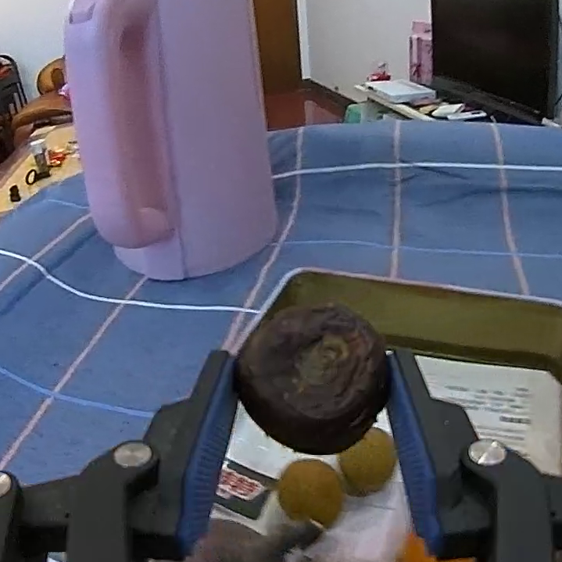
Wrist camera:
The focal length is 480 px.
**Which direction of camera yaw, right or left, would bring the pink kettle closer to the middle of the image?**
Left.

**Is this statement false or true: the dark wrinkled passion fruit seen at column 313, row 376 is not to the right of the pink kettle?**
False.

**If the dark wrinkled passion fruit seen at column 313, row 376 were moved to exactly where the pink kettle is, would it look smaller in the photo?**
Yes.

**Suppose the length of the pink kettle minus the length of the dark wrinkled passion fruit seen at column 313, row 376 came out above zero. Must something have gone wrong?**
No.

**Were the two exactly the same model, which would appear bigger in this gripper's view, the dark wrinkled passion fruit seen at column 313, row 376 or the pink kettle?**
The dark wrinkled passion fruit.

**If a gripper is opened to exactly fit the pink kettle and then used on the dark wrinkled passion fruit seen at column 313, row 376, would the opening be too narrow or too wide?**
Too wide.

